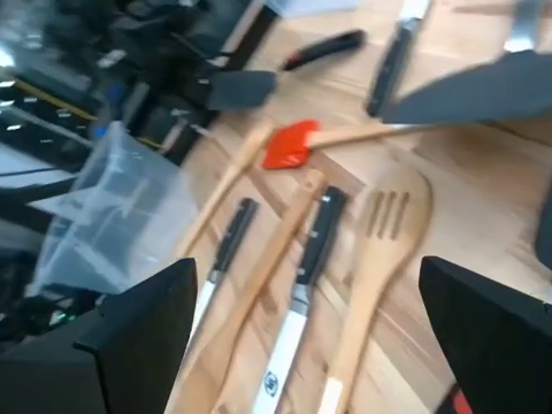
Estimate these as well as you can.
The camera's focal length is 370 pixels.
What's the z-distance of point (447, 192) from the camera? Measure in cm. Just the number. 27.8
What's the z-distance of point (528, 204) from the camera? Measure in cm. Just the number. 23.2
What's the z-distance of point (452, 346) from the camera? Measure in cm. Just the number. 9.0
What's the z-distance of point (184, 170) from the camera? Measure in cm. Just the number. 72.0
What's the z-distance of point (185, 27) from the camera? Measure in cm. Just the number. 51.4
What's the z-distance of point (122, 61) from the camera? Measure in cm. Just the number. 50.3
